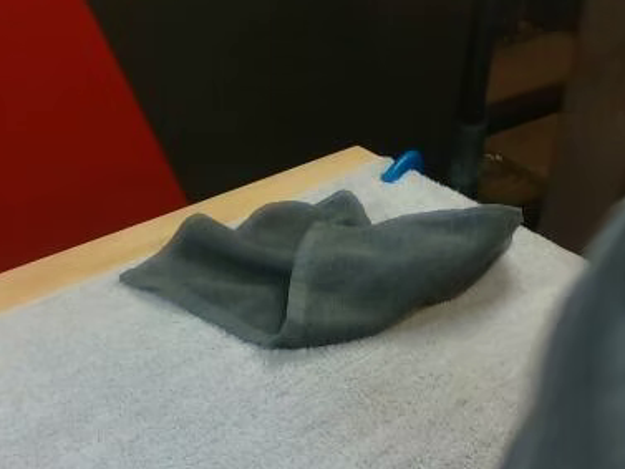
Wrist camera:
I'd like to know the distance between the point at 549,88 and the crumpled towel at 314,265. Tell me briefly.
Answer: That's roughly 114.5 cm.
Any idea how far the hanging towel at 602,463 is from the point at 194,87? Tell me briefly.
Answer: 103.8 cm
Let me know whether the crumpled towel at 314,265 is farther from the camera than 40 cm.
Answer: yes
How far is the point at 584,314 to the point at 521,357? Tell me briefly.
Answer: Roughly 36.0 cm in a straight line.
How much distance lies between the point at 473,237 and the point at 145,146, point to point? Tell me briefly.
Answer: Just about 65.2 cm.
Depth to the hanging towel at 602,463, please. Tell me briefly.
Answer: Around 29.0 cm.
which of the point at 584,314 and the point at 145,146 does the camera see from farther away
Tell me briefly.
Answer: The point at 145,146 sits farther back.
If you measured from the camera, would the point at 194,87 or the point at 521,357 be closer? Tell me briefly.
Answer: The point at 521,357, it seems.
